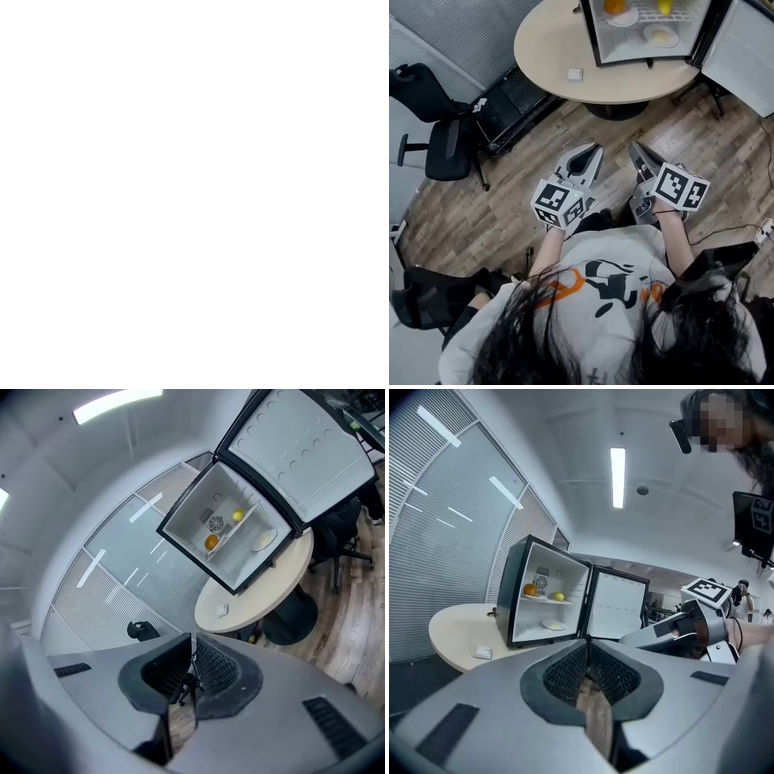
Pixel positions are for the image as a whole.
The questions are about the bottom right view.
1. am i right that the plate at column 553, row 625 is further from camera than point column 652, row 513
nope
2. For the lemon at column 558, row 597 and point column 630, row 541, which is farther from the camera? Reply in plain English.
Point column 630, row 541 is further.
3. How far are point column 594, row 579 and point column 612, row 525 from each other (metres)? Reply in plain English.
Approximately 2.91 metres.
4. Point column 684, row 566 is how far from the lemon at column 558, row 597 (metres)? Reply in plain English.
It's about 3.50 metres.
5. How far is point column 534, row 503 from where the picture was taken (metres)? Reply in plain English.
The camera is 1.57 metres from point column 534, row 503.
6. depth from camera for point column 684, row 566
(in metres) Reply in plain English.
It's about 2.44 metres away.
